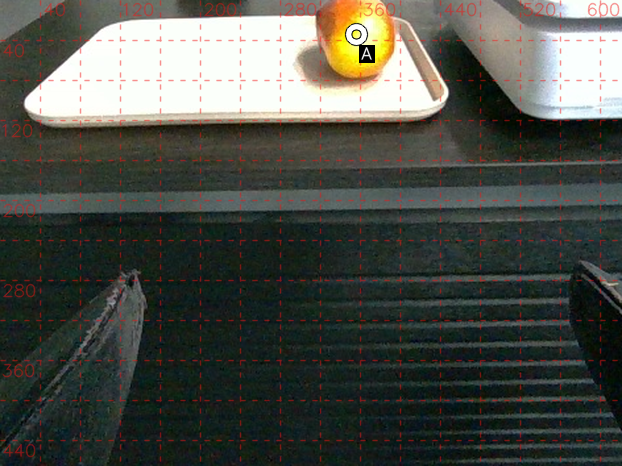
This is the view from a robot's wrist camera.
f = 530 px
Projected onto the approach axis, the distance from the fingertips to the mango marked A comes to 12.8 in.
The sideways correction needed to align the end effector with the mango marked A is 1.2 in to the right.
